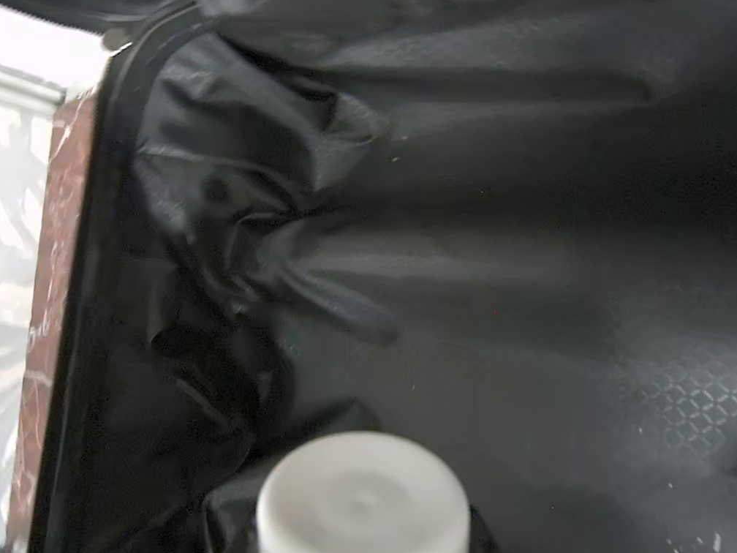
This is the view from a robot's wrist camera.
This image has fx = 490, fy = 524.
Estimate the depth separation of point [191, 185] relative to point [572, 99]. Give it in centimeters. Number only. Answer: 5.8
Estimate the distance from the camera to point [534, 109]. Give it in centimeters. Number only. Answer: 19.8
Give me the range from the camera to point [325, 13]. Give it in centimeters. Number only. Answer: 18.1
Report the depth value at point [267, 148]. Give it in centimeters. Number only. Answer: 25.2
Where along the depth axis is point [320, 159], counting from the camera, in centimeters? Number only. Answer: 26.1
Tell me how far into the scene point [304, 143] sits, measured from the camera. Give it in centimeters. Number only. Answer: 25.8
